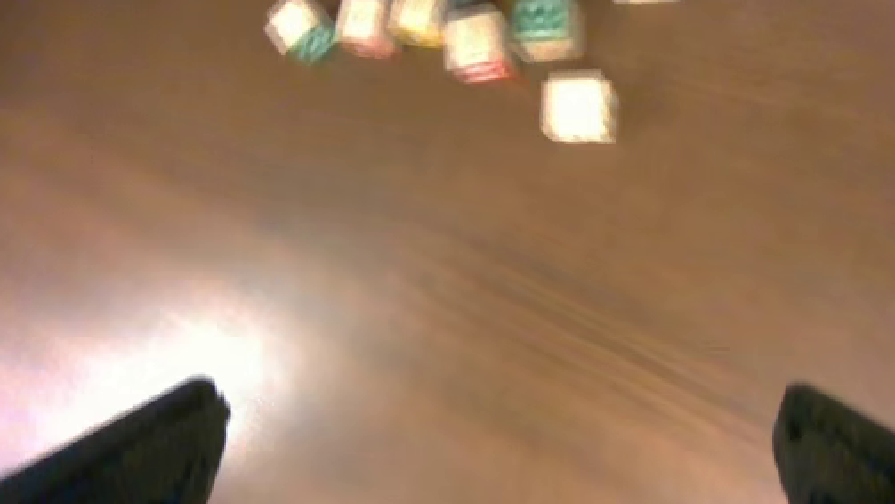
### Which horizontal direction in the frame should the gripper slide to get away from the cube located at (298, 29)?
right

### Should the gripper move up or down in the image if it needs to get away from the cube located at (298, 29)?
down

